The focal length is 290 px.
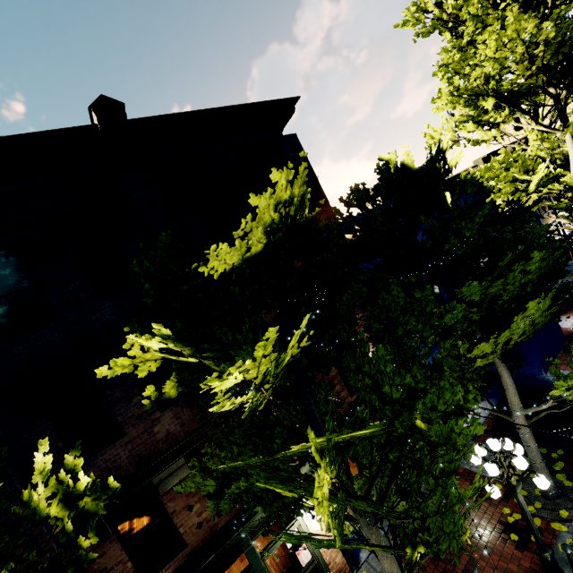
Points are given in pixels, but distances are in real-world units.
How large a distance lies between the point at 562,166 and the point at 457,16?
314 inches

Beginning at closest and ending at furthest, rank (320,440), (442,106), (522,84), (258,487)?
(320,440) → (258,487) → (522,84) → (442,106)

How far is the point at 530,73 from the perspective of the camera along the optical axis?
10.9 meters

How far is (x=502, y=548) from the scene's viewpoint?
7.45 m

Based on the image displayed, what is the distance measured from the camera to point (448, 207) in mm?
5957

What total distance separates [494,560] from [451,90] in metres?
15.4

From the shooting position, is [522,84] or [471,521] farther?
[522,84]

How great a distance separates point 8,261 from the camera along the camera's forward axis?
20.3 feet

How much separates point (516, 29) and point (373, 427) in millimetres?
14485

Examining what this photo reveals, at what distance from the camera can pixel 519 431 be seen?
797cm

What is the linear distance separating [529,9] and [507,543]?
17.0m

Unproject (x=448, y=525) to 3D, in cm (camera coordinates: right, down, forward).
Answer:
(195, 288, 346)

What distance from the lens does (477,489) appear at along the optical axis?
519 centimetres

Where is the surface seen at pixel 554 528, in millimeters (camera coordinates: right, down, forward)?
(6862, 6198, 7332)

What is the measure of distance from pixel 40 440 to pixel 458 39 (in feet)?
58.2

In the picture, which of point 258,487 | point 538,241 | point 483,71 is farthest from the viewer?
point 483,71

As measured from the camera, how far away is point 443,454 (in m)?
4.45

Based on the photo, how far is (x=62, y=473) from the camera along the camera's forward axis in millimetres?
2971

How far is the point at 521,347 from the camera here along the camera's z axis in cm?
848

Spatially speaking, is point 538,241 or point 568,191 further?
point 568,191

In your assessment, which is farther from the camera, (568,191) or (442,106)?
(442,106)

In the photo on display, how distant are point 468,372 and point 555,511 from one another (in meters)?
3.92

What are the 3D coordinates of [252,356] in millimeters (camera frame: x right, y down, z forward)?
(-468, 953, 3887)
